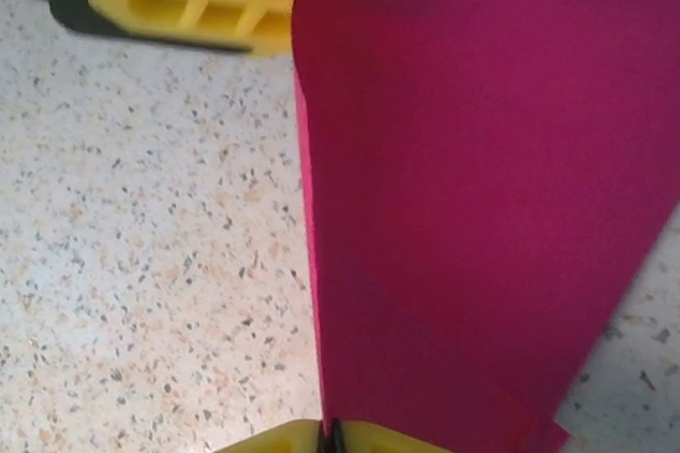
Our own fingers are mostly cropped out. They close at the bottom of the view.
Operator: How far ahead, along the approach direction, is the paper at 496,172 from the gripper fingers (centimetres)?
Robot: Approx. 6.1 centimetres.
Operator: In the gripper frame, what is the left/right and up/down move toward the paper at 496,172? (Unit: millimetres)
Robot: It's 40 millimetres right and 26 millimetres up.
